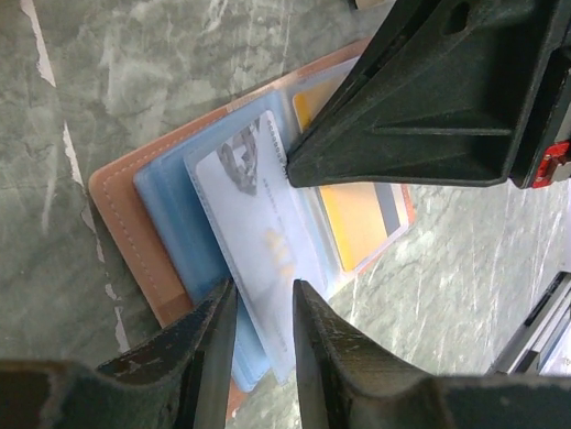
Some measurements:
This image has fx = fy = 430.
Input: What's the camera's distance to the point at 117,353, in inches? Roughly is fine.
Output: It's roughly 5 in from the lens.
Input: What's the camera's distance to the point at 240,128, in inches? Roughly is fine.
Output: It's roughly 6 in from the lens.
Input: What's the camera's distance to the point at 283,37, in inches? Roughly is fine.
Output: It's roughly 7 in from the lens.
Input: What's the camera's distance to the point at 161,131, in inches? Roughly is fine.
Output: It's roughly 6 in from the lens.
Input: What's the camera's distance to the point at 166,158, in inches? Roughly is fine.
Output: It's roughly 5 in from the lens.
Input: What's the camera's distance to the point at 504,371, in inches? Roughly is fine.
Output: It's roughly 17 in from the lens.
